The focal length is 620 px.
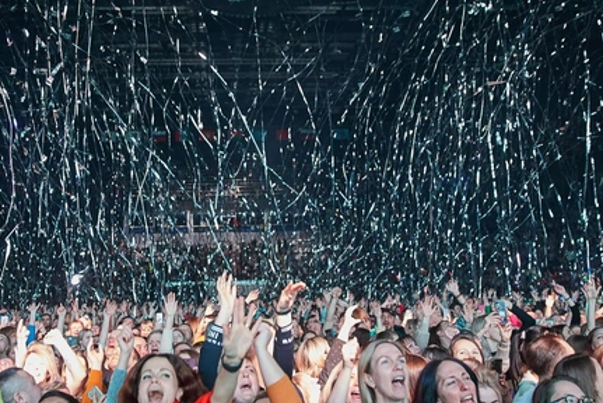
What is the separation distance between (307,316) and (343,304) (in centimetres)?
65

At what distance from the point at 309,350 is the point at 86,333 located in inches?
119

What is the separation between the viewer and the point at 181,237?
665 inches

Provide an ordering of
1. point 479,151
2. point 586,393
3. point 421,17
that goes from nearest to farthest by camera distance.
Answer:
point 586,393 < point 421,17 < point 479,151

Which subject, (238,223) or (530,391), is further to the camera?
(238,223)

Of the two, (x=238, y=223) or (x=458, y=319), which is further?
(x=238, y=223)

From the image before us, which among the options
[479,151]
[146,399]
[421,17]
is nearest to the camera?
[146,399]

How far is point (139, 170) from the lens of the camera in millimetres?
17125

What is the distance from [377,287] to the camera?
1485 cm

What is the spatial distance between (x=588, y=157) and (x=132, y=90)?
9.54 meters

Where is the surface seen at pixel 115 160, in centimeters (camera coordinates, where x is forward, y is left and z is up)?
(1698, 517, 115)

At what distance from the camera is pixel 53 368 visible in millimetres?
4024

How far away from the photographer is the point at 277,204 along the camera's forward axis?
56.6 feet

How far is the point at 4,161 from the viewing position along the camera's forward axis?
15.5 m

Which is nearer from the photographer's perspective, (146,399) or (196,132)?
(146,399)

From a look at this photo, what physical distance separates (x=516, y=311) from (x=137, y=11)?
6941 mm

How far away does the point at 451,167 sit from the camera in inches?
624

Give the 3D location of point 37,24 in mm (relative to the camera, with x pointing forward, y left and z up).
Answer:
(9628, 4213, 2824)

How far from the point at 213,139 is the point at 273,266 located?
14.2 ft

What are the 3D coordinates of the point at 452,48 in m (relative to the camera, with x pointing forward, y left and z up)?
(11.61, -2.73, 2.79)

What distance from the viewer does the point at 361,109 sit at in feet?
51.1

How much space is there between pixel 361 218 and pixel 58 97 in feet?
28.1

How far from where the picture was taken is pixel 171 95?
13.4 meters
